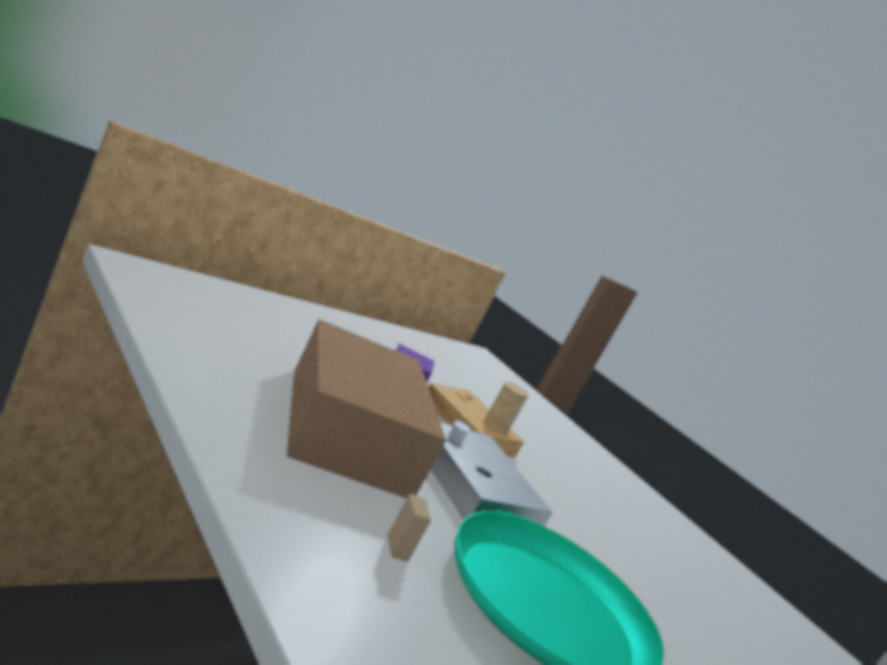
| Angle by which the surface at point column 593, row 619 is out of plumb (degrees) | 90° |
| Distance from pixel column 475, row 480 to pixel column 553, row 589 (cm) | 15.0 centimetres |
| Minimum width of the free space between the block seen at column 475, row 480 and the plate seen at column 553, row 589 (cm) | 0.8 centimetres |
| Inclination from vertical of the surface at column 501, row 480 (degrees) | 90° |
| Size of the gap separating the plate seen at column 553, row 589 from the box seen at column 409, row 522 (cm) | 4.0 centimetres |
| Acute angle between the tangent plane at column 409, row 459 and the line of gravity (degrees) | 0° |
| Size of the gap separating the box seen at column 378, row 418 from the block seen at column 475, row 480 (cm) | 2.0 centimetres |
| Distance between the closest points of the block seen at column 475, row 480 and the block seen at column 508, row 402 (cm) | 1.3 centimetres |
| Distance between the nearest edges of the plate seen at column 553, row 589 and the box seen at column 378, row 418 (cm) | 6.4 centimetres |
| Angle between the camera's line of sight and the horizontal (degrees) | 13° |
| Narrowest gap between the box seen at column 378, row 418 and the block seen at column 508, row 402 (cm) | 9.4 centimetres |
